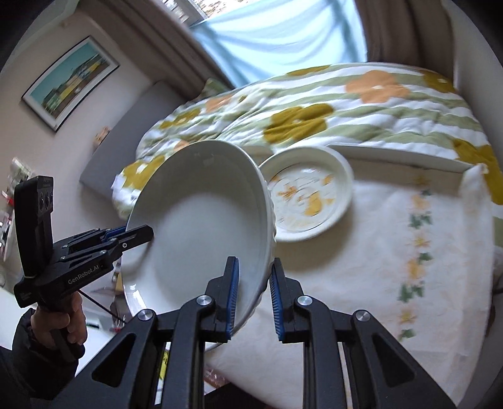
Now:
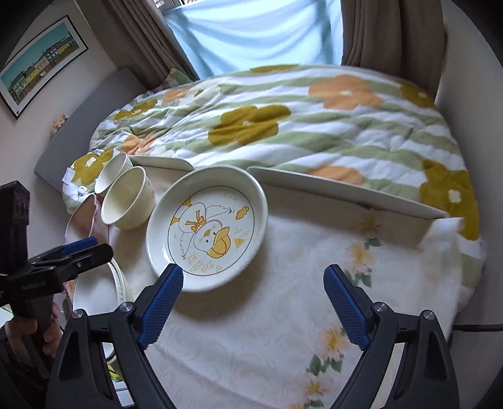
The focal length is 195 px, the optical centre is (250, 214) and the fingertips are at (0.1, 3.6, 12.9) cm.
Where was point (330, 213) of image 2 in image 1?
[392, 174]
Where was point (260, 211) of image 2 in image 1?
[345, 175]
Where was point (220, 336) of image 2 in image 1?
[323, 281]
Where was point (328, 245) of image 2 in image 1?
[395, 198]
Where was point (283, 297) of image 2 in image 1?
[371, 238]
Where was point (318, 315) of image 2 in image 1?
[400, 249]
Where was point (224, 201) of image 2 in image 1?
[310, 173]
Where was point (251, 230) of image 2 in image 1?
[338, 191]
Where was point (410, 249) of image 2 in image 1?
[452, 196]
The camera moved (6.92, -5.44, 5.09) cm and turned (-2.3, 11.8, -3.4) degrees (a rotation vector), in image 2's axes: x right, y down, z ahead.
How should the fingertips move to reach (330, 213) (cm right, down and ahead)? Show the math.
Match in image 1: (392, 174)
Lens distortion: too large to triangulate
Estimated depth ≈ 20.2 cm
Right of the camera ≈ 8.7 cm
Down from the camera ≈ -0.1 cm
From the fingertips = (right, down, depth) - fingertips = (8.7, -0.1, 20.2) - (0.1, 3.6, 12.9) = (8.6, -3.7, 7.3) cm
Between the fingers? no
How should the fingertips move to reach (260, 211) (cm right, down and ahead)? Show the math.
Match in image 1: (345, 175)
Lens distortion: too large to triangulate
Estimated depth ≈ 21.2 cm
Right of the camera ≈ 1.0 cm
Down from the camera ≈ -0.2 cm
From the fingertips = (right, down, depth) - fingertips = (1.0, -0.2, 21.2) - (0.1, 3.6, 12.9) = (0.9, -3.8, 8.3) cm
Between the fingers? no
